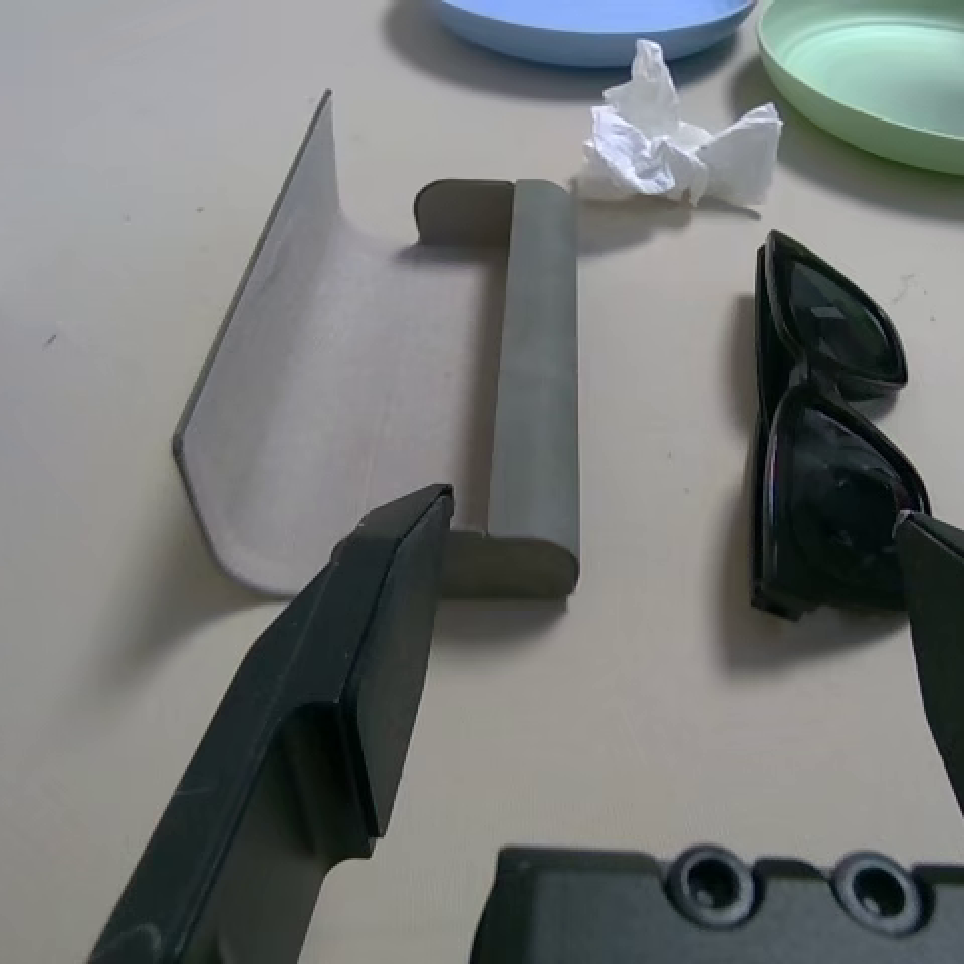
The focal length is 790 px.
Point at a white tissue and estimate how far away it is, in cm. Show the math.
Pixel: (639, 151)
Opposite edges: (593, 114), (775, 156)
Apparent size = sqrt((775 - 593)**2 + (156 - 114)**2) = 187 px
True size ~ 7.5 cm
Depth = focal length * true size / apparent size = 790 * 7.5 / 187 = 31.7 cm
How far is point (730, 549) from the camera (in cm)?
21.5
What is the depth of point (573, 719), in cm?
18.3
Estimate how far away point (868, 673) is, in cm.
19.4
